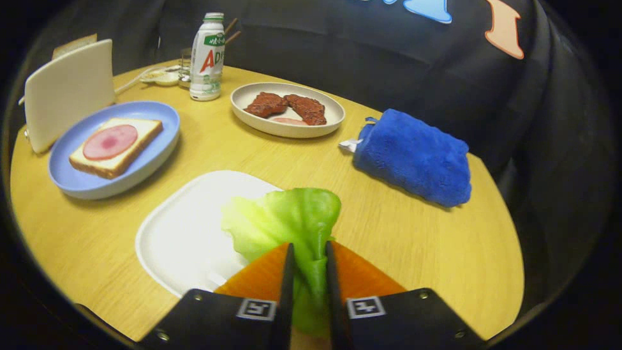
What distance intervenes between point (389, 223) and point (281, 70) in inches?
23.33

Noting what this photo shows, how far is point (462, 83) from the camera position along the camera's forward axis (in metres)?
0.428

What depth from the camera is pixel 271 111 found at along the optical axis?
337 mm

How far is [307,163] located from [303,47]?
0.485 meters

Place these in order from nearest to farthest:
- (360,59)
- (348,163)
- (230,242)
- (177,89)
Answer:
1. (230,242)
2. (348,163)
3. (177,89)
4. (360,59)

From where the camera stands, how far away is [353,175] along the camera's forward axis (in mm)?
283

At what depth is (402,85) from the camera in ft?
1.649

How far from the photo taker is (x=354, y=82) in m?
0.540

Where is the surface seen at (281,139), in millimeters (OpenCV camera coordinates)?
(-46, -62, 307)

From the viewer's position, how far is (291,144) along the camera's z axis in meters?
0.304

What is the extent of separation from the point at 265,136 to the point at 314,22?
498 millimetres

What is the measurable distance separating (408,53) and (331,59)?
0.780 feet

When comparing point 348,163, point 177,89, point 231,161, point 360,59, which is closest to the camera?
point 231,161

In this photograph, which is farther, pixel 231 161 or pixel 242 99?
pixel 242 99

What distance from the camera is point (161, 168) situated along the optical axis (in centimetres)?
20.2

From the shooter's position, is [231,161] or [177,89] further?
[177,89]

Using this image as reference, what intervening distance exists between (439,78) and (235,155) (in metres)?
0.594

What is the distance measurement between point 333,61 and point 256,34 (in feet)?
0.965

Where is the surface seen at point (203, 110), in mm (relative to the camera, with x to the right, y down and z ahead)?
(-197, -131, 321)

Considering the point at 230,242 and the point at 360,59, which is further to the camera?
the point at 360,59

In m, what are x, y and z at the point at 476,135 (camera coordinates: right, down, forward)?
(0.542, -0.130, 0.490)

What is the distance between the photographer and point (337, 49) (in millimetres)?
496

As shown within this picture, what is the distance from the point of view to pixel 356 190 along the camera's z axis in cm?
26.4
